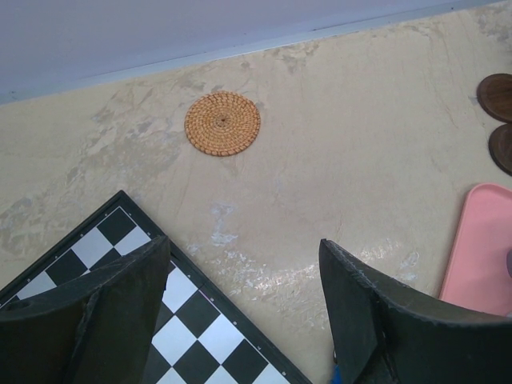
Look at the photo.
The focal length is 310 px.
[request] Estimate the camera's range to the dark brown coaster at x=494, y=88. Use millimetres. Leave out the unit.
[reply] 473
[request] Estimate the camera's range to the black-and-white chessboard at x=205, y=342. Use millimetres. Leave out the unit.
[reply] 326
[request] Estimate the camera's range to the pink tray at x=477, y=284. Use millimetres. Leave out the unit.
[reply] 370
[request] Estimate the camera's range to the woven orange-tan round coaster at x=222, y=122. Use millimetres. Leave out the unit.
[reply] 443
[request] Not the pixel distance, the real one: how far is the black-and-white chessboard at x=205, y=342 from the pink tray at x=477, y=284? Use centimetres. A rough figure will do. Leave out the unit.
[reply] 32
